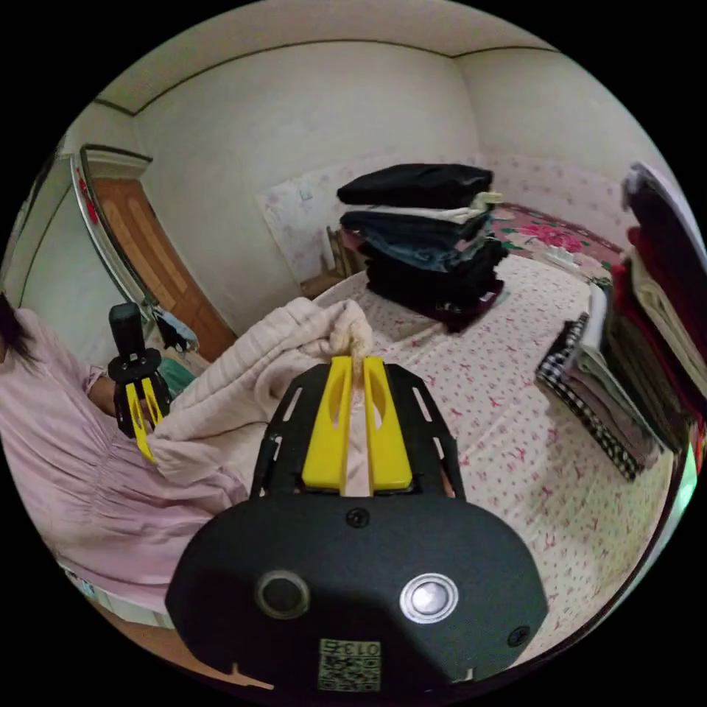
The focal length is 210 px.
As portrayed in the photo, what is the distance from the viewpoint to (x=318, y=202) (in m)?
1.579

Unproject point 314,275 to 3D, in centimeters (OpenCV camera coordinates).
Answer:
(-40.6, -86.9, 202.5)

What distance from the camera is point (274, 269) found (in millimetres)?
1851

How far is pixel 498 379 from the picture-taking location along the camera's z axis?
39.9 centimetres

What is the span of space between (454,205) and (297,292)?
6.431 ft

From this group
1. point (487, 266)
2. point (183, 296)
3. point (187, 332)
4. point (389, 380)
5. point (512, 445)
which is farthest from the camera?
point (183, 296)

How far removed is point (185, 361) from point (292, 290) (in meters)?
1.449

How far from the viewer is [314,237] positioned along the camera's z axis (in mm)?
1788

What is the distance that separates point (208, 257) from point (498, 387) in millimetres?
2292

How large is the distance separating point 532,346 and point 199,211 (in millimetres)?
2418

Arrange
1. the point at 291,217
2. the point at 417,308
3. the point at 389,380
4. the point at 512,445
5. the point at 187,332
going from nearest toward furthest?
the point at 389,380, the point at 512,445, the point at 417,308, the point at 187,332, the point at 291,217

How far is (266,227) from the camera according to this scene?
157.9 centimetres

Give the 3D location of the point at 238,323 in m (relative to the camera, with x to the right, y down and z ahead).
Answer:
(-1.279, -0.397, 2.061)

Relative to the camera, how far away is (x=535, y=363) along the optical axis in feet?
1.272

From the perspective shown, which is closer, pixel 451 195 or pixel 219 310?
pixel 451 195

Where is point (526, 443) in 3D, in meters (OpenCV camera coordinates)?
(0.332, 0.162, 0.295)

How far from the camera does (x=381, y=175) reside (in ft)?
1.526

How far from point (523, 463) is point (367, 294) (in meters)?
0.696

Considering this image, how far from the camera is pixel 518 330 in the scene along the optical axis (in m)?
0.462

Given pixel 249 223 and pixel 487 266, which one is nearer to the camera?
pixel 487 266

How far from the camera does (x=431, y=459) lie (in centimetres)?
6.4

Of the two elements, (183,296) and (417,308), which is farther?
(183,296)

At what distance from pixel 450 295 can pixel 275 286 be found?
190.1cm
